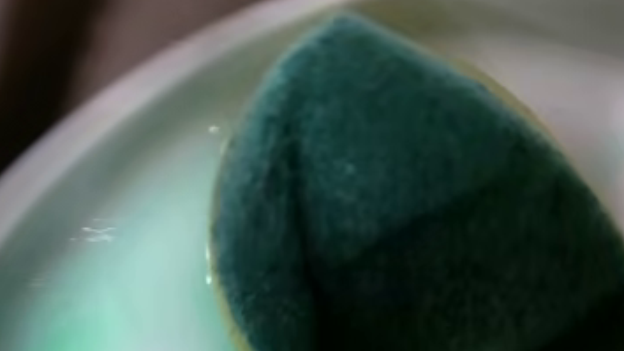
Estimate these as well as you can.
* **true distance point (281,39) to point (434,2):** 3 cm.
* **true distance point (59,103) to point (406,277):** 6 cm.
* **true distance point (163,260) to point (87,89):** 3 cm.
* **sensor-to-point (87,89) distance:** 9 cm.
